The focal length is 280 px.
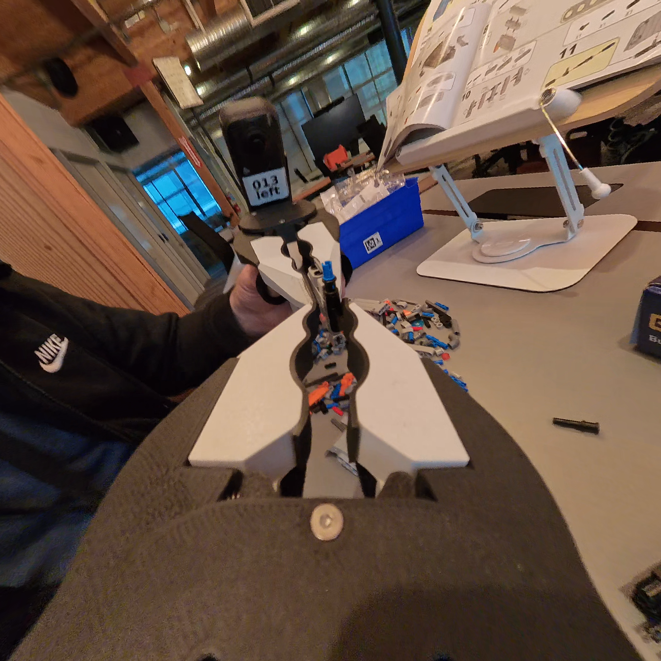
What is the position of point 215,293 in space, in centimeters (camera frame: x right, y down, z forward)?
(-193.1, -62.8, 466.5)

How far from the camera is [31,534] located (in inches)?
8.41

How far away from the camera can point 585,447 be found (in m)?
0.183

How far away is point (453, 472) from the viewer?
0.062 metres

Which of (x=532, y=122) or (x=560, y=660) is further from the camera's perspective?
(x=532, y=122)

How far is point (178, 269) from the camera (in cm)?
481.1

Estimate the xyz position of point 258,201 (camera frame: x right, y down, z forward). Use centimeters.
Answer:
(-6.9, -12.4, 26.8)

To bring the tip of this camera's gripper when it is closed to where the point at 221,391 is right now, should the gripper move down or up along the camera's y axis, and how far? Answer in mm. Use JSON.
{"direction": "down", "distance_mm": 33}

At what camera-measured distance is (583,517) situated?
0.518ft

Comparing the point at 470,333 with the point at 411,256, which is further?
the point at 411,256

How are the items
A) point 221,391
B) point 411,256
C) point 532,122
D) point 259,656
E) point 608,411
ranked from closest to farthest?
point 259,656
point 221,391
point 608,411
point 532,122
point 411,256

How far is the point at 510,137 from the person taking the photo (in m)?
0.269

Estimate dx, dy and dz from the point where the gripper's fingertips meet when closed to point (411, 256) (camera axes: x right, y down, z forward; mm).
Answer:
(154, -126, 380)

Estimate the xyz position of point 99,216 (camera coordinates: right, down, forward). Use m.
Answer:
(-0.576, -0.285, 0.692)

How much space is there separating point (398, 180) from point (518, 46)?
0.373 m

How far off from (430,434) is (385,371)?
2.4cm

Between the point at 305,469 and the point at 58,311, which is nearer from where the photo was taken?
the point at 305,469

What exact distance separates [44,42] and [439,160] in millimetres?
5415

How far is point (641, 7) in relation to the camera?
0.622 ft

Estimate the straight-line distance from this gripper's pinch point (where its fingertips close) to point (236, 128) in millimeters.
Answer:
166

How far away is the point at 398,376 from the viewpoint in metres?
0.087

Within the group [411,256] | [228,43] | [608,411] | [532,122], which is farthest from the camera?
[228,43]

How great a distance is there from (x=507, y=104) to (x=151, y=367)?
509 millimetres

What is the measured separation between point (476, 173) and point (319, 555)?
2.799m

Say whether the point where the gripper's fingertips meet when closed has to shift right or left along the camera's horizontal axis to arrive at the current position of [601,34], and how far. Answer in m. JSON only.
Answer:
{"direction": "right", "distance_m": 0.202}

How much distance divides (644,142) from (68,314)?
2.639 meters

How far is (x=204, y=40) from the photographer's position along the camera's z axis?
137.03 inches
